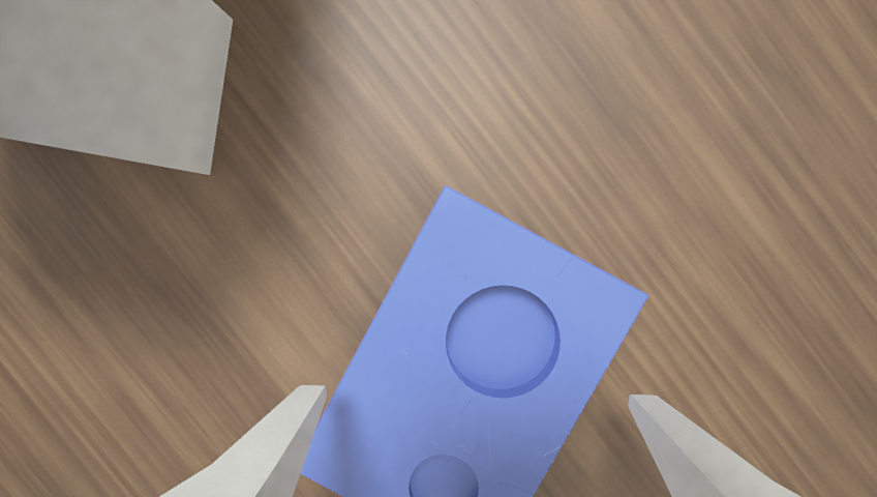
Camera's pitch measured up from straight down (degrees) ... 4°
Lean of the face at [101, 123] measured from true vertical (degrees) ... 0°
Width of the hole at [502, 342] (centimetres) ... 4 centimeters
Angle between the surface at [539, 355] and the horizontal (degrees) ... 0°
